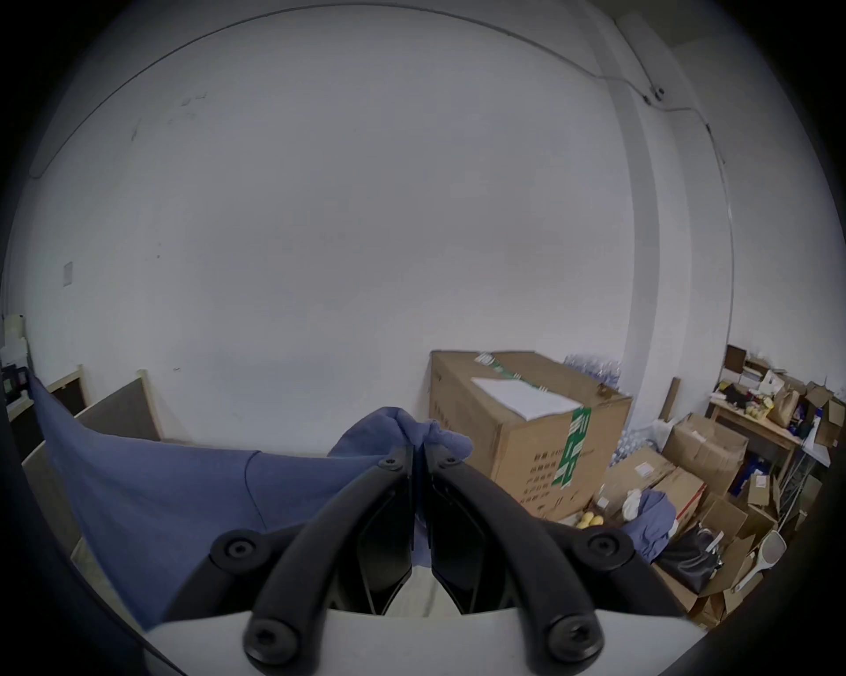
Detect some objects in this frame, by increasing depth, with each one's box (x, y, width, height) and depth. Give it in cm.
large cardboard box: [430, 351, 201, 169]; 58.4 cm
white paper sheet: [471, 378, 111, 43]; 61.4 cm
plastic bottle pack: [563, 354, 57, 35]; 116.8 cm

